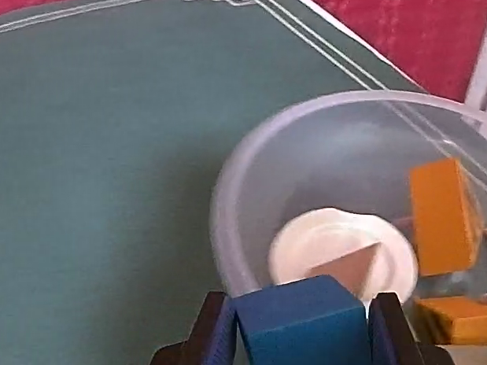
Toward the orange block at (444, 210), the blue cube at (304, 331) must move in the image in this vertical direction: up.
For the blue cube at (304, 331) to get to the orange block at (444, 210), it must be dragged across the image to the right.
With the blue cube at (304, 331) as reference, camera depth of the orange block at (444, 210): farther.
